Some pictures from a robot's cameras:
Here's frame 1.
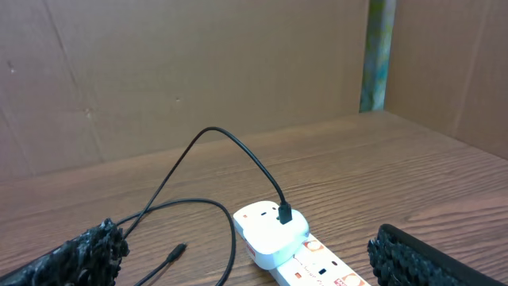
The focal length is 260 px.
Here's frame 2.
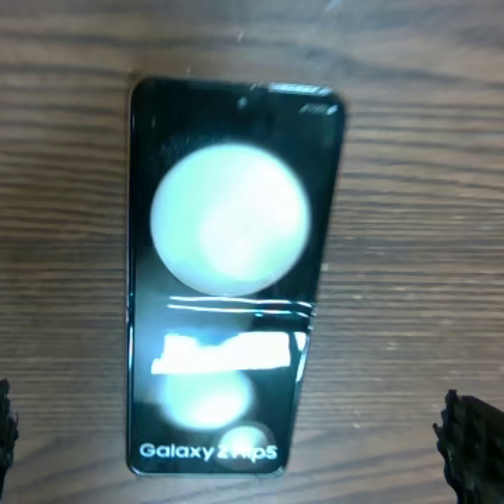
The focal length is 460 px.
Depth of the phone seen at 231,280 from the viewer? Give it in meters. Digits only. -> 0.168
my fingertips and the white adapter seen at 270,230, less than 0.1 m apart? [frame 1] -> No
